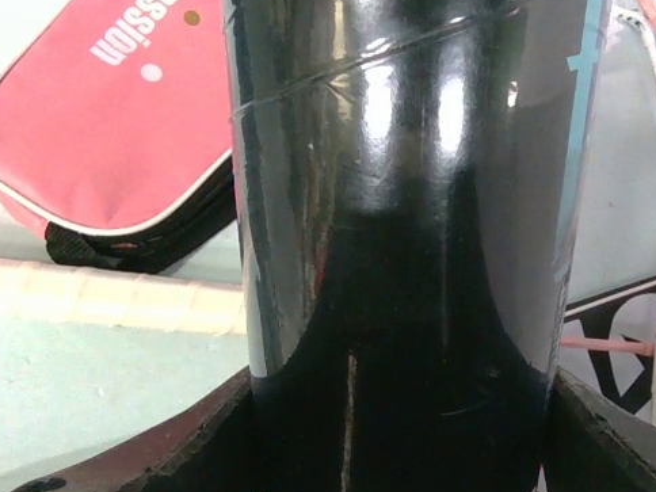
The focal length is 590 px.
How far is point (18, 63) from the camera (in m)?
0.278
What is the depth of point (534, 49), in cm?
7.9
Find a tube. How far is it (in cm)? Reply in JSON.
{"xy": [411, 84], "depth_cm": 7.6}
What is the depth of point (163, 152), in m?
0.295
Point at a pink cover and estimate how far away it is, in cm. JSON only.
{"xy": [99, 125], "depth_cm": 28.5}
